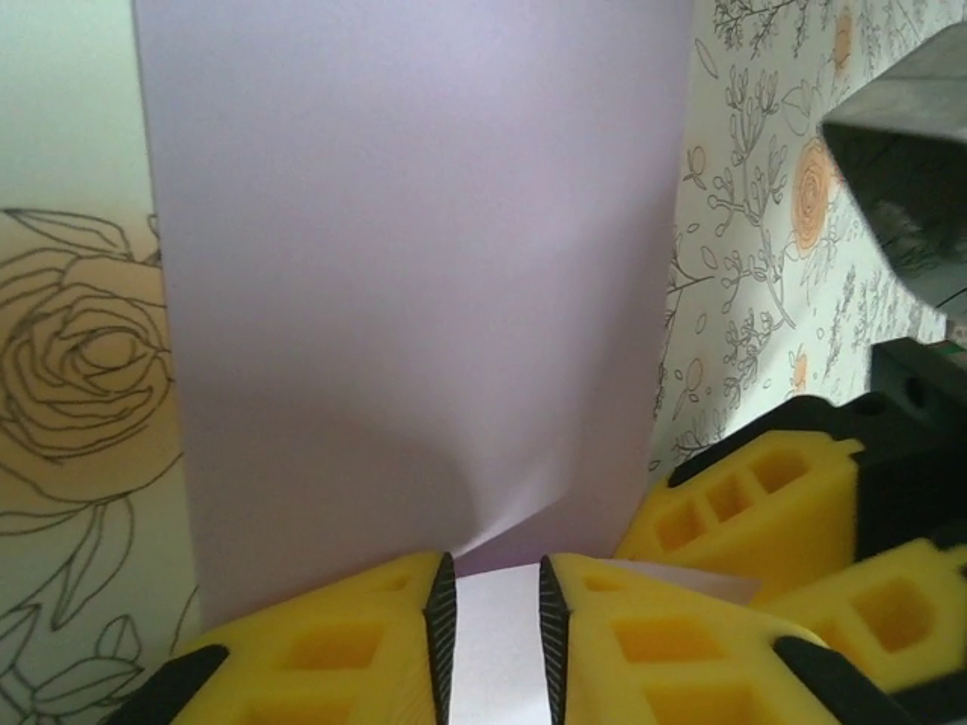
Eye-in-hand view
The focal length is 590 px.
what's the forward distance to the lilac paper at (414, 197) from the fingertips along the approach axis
around 0.015 m
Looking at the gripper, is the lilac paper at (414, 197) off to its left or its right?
left
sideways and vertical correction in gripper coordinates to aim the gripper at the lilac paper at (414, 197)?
left: 0.012 m and up: 0.057 m
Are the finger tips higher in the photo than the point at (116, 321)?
no
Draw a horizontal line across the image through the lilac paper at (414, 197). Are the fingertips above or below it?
below
